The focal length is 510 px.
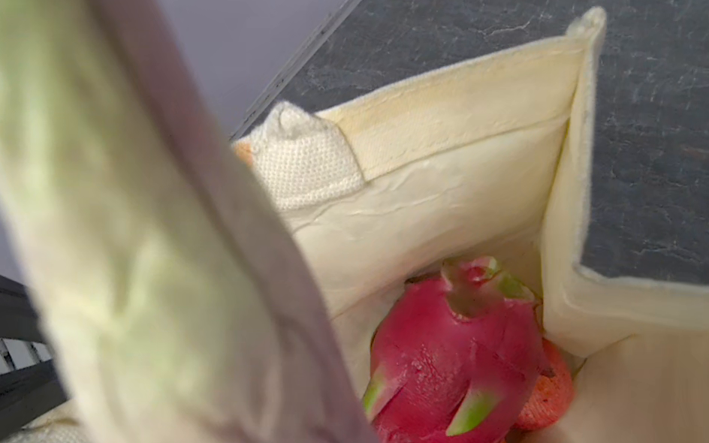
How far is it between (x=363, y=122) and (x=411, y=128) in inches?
0.65

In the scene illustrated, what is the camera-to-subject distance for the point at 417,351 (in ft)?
0.89

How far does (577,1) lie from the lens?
1.858 feet

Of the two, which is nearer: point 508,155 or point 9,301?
point 9,301

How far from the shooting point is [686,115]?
466 mm

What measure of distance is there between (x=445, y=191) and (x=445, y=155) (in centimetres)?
1.9

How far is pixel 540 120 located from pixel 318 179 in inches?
3.01

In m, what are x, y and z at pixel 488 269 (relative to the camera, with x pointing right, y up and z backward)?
(0.072, -0.026, -0.286)

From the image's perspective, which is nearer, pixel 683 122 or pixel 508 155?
pixel 508 155

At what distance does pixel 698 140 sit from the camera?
453 mm

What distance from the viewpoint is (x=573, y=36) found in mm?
153

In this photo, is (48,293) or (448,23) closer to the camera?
(48,293)

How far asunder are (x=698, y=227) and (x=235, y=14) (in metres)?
0.52

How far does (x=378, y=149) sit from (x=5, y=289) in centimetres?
13.5

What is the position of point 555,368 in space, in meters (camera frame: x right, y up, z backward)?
(0.115, -0.081, -0.304)

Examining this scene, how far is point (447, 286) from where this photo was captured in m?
0.28

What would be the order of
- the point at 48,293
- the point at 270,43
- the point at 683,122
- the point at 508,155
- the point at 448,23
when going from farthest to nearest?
the point at 270,43 → the point at 448,23 → the point at 683,122 → the point at 508,155 → the point at 48,293

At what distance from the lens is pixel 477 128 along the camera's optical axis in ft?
0.58

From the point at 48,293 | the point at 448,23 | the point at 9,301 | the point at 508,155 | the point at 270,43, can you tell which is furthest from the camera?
the point at 270,43

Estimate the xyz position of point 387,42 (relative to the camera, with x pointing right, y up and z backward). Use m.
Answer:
(0.035, 0.197, -0.626)

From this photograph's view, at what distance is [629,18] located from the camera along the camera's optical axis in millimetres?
535

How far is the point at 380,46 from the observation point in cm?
62.5

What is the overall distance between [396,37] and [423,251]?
0.43 metres
